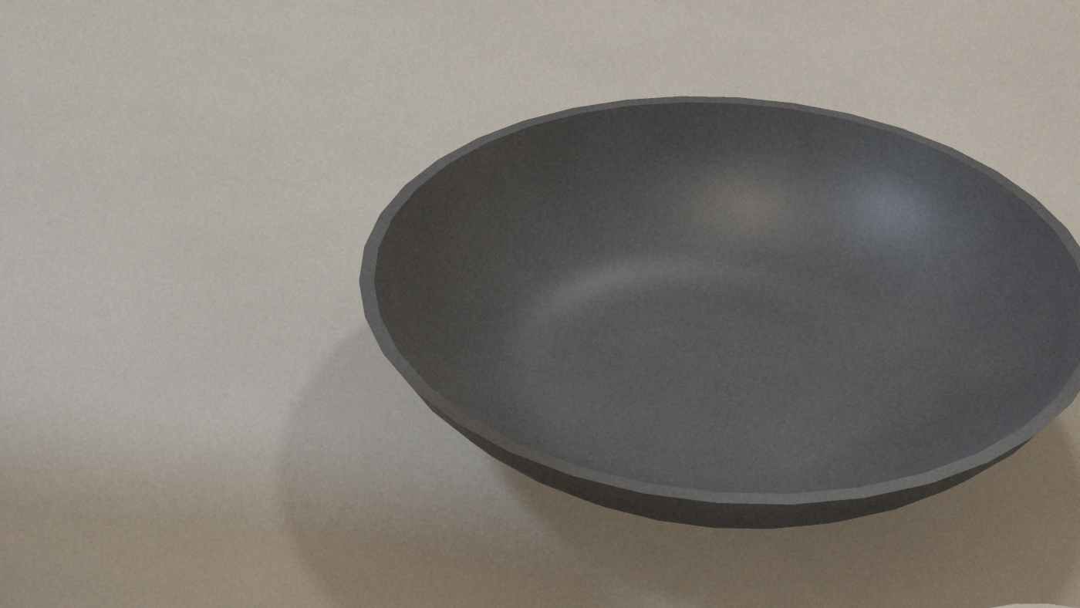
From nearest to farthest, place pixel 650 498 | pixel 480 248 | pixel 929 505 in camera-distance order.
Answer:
1. pixel 650 498
2. pixel 929 505
3. pixel 480 248

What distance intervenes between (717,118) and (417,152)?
0.275 feet

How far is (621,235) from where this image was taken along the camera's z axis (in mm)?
494

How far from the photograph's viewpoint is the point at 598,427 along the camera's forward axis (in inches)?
17.44

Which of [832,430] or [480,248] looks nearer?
[832,430]

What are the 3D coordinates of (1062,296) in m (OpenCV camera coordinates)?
(0.108, -0.002, 0.445)

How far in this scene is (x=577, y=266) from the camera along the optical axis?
48.7 cm

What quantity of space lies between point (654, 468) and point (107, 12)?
10.04 inches

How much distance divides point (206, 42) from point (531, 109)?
0.096 meters

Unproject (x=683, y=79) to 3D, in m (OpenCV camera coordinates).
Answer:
(0.038, -0.060, 0.580)

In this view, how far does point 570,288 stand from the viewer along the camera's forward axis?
483mm

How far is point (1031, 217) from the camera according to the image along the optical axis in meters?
0.464

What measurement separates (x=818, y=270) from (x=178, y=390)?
14.6cm

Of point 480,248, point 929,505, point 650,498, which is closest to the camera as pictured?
point 650,498

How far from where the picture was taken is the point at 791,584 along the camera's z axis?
0.410 m

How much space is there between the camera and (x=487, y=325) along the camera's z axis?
46.4 centimetres

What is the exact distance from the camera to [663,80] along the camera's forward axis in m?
0.579

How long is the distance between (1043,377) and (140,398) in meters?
0.187

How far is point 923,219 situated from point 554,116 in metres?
0.087

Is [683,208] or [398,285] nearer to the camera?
[398,285]

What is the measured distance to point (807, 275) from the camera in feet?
1.604

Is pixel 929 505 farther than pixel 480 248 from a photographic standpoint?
No

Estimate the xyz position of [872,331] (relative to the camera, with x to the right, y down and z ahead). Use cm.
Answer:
(7.3, 0.6, 47.4)
